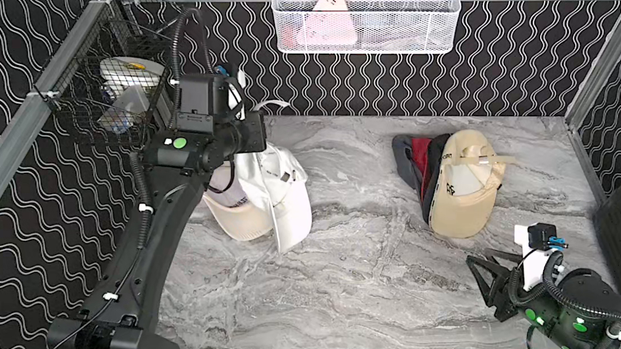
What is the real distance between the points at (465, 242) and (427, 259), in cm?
10.4
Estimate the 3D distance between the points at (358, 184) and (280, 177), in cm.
26.9
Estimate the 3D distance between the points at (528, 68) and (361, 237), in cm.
64.7
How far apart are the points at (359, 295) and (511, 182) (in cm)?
48.9
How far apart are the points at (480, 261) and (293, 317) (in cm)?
42.9
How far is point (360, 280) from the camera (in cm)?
92.4
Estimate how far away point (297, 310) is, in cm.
88.5
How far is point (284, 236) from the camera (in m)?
0.958
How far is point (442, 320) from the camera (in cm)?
87.3
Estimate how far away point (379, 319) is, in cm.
87.3
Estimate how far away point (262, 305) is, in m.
0.889
